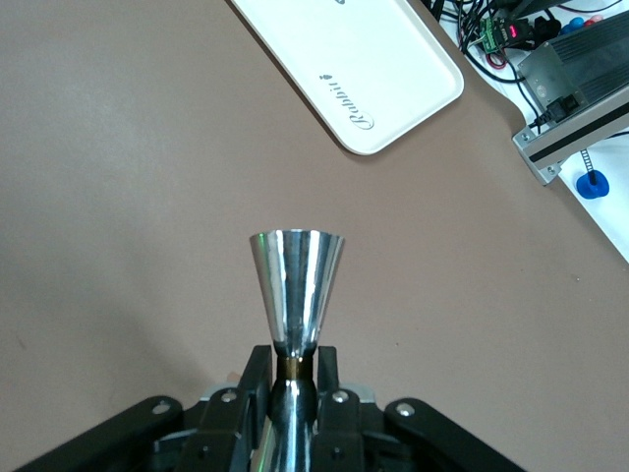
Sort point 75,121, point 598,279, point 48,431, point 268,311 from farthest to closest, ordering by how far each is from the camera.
point 598,279
point 75,121
point 48,431
point 268,311

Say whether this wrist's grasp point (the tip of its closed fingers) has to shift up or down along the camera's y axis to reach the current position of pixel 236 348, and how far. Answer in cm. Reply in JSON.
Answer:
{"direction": "down", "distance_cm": 3.9}

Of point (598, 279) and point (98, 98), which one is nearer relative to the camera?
point (98, 98)

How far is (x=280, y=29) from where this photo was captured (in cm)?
45.4

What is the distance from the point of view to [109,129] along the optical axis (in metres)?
0.370

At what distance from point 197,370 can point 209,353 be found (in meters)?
0.018

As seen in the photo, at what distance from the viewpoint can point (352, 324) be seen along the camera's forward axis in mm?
392

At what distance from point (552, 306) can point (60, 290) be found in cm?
53.8

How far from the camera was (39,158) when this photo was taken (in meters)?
0.345

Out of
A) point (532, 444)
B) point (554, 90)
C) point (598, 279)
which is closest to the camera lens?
point (532, 444)

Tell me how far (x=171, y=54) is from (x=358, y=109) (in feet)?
0.713

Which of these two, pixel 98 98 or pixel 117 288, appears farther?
pixel 98 98

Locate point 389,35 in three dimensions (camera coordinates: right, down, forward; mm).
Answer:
(96, -272, 504)

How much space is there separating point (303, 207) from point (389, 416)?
313 millimetres

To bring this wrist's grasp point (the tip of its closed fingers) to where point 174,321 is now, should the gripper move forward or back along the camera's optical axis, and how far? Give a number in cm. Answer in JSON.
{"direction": "forward", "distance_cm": 18.1}

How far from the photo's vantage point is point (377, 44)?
0.494 m

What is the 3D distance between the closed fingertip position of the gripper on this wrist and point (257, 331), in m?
0.206

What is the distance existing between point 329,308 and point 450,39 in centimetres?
41.6

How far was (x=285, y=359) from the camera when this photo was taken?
14.5cm

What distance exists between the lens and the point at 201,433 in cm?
9.4

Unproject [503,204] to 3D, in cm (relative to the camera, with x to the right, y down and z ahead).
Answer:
(24.1, -4.7, 49.1)

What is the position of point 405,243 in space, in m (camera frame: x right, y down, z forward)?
(0.100, 0.004, 0.434)

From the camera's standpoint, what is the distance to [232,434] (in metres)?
0.094

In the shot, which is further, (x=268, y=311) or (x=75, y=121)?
(x=75, y=121)

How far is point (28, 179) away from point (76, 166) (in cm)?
4.0

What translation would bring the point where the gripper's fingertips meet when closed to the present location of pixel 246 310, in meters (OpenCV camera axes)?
(-0.058, 0.005, 0.201)

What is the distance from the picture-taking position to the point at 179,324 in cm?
34.5
